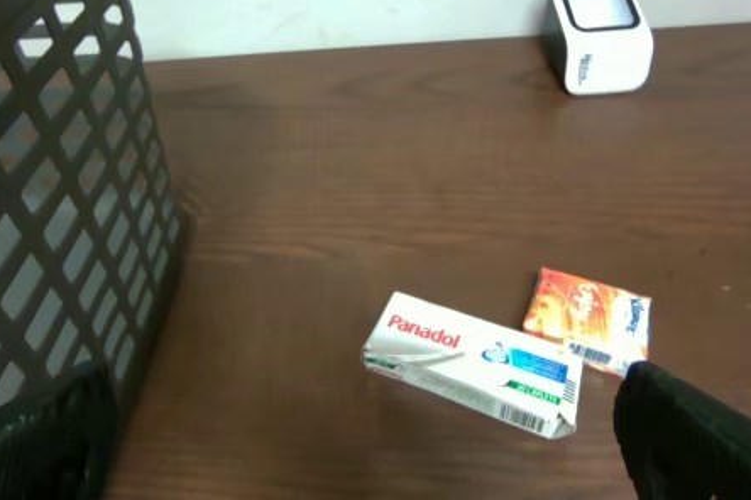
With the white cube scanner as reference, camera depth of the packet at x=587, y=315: closer.
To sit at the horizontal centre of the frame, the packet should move left.
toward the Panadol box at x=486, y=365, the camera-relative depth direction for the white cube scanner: closer
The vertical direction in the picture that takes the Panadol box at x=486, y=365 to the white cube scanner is up.
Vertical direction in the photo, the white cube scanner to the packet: down.
